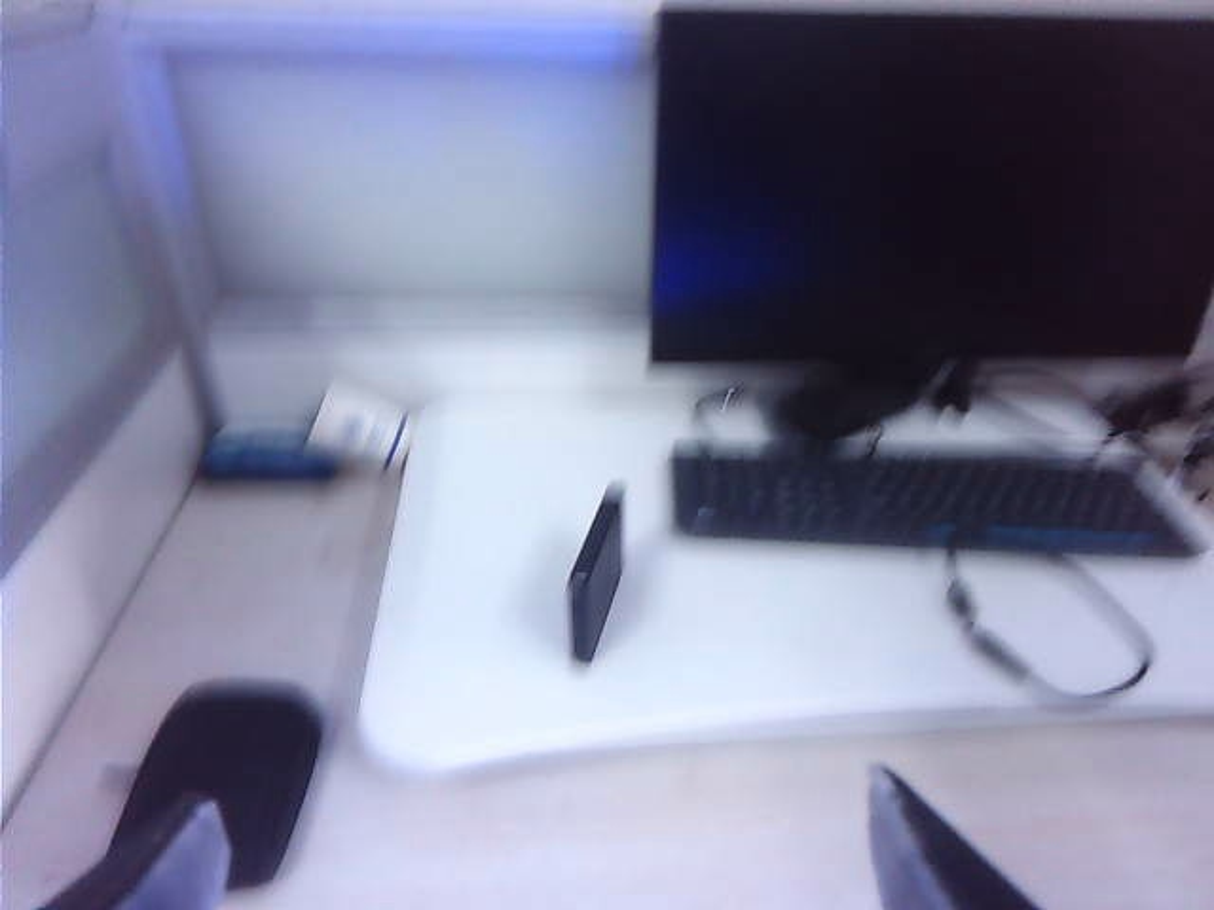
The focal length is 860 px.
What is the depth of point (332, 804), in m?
0.57
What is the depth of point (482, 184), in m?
0.83
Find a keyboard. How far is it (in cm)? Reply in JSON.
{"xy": [1030, 503], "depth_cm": 76.3}
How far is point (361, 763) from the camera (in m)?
0.60
